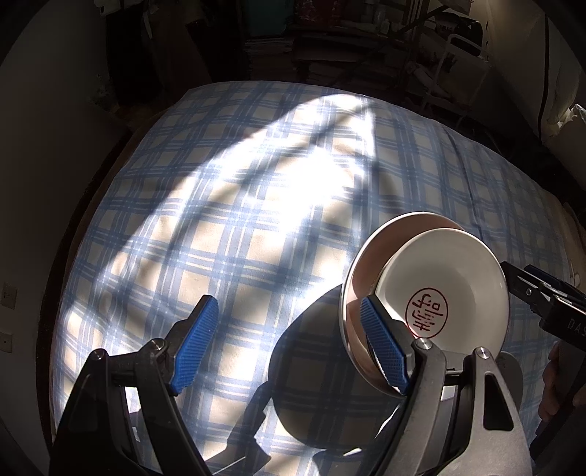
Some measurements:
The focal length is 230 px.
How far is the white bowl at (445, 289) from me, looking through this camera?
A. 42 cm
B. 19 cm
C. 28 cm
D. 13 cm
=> D.
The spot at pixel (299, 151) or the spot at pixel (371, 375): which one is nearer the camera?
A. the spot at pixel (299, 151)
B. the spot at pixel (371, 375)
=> B.
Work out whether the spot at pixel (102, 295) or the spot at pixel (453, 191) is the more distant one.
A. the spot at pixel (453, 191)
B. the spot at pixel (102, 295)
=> A.
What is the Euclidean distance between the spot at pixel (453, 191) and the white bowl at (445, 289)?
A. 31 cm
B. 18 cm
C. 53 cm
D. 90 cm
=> B.
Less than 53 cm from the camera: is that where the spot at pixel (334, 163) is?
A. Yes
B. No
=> A.
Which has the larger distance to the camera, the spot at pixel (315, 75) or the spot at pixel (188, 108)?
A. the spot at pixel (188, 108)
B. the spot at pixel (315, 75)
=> B.
